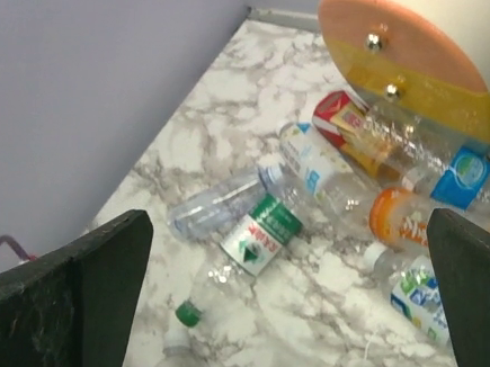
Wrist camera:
In this image, the white cap seen at (x=376, y=249) sits on the gripper's right.
Along the gripper's pointing direction, the white cap seen at (x=376, y=249) lies ahead of the fingertips by 18.5 cm.
